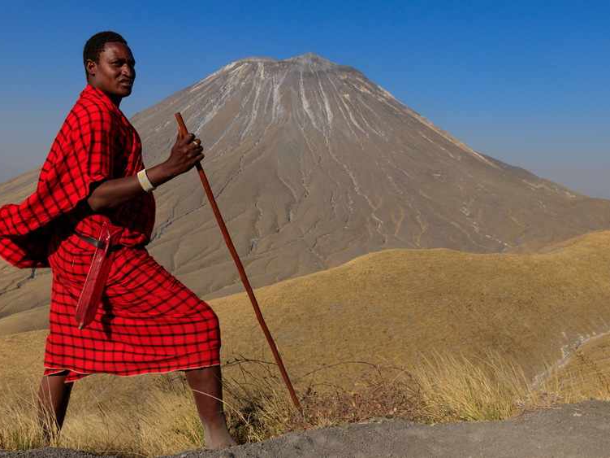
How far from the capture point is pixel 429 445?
2142 mm

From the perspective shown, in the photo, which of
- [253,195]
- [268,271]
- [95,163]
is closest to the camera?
[95,163]

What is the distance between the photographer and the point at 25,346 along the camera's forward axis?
9625 mm

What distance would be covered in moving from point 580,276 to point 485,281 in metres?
3.42

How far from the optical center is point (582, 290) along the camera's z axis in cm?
1304

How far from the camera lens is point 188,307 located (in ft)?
7.26

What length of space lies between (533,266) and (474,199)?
5507 cm

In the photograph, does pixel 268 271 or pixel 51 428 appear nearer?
pixel 51 428

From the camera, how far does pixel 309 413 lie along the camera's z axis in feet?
8.38

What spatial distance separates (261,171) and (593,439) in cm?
6679

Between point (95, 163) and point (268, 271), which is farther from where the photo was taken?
point (268, 271)

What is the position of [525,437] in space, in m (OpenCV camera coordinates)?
(1.00, 0.95, 2.19)

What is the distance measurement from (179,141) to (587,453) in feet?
7.28

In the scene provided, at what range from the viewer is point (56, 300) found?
232 centimetres

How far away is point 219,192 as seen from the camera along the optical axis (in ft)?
202

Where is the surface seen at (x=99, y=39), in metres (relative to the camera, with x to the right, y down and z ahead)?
(-1.05, -0.97, 2.29)

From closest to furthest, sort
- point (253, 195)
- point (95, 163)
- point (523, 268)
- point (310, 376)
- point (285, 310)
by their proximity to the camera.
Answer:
point (95, 163) < point (310, 376) < point (285, 310) < point (523, 268) < point (253, 195)

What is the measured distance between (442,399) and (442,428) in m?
0.59

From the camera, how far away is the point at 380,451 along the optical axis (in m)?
2.09

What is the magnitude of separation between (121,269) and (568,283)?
45.1ft

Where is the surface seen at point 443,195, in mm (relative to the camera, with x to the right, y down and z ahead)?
(19366, -4689, 66526)

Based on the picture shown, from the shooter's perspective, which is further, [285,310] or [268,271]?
[268,271]

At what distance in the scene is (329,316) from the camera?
410 inches
